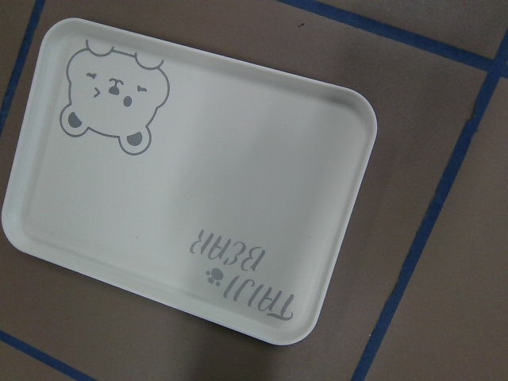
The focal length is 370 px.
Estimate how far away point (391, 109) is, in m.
0.301
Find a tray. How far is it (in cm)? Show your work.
Location: (184, 176)
Opposite edges: (22, 125), (345, 227)
Apparent size = sqrt((345 - 22)**2 + (227 - 125)**2) = 339 px
Physical size ~ 30.7 cm
Distance from the camera = focal length * physical size / apparent size = 370 * 30.7 / 339 = 33.5 cm
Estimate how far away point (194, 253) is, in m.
0.329
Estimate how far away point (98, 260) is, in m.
0.343
